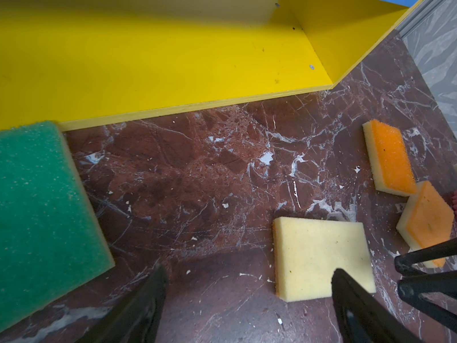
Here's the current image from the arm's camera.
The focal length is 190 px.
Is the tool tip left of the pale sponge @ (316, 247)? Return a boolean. True
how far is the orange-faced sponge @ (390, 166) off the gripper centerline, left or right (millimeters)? 227 millimeters right
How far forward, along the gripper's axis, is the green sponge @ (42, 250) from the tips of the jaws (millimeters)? About 29 millimeters
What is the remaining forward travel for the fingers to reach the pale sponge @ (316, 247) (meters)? About 0.086 meters
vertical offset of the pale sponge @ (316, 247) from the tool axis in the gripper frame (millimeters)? 71 millimeters down
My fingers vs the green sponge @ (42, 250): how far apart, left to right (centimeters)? 13.1 centimeters left
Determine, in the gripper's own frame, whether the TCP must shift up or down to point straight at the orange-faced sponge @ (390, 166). Down
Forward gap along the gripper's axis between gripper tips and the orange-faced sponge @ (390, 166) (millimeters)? About 208 millimeters
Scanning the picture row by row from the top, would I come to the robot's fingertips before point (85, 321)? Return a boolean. True
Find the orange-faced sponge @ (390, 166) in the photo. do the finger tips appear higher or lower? Lower
